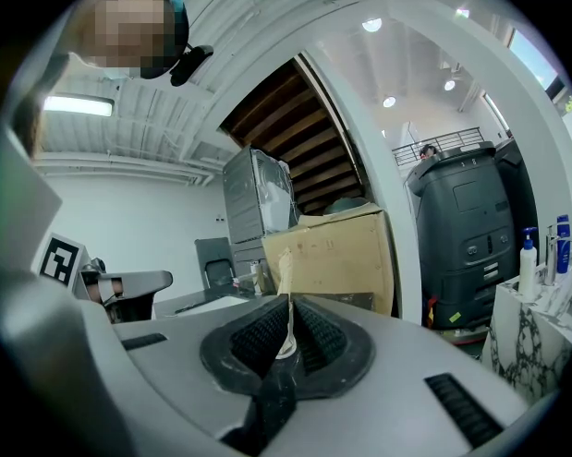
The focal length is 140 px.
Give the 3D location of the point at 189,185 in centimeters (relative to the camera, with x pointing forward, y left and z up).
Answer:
(241.5, 190.4, 85.2)

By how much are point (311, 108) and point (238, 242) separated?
5.653 ft

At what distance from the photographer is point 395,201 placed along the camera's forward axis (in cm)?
50.5

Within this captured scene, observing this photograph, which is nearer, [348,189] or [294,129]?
[294,129]

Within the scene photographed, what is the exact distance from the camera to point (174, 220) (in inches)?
82.77

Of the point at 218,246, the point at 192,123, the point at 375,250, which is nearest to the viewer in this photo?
the point at 375,250

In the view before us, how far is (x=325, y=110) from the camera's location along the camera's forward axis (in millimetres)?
1278

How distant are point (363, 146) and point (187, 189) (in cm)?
292.7

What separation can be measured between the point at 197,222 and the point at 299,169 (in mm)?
2083

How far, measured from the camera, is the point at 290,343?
0.794 ft

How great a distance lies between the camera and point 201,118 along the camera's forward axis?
4.169 feet

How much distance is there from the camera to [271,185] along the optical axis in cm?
119.9

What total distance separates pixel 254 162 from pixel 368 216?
106.5cm

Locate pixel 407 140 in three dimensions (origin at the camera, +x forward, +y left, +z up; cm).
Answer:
(423.4, -516.2, 376.7)

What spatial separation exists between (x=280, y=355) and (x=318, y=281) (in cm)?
32.8

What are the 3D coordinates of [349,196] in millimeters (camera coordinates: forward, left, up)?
(2264, -1102, 560)

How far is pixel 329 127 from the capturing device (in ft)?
4.962

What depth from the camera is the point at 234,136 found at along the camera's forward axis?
5.682 ft

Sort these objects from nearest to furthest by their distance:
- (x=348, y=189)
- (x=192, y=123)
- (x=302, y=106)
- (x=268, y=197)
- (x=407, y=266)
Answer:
(x=407, y=266), (x=268, y=197), (x=302, y=106), (x=192, y=123), (x=348, y=189)

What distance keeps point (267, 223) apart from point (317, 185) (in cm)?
153.5

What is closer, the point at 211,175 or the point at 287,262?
the point at 287,262

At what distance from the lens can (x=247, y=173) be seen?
1.149 metres
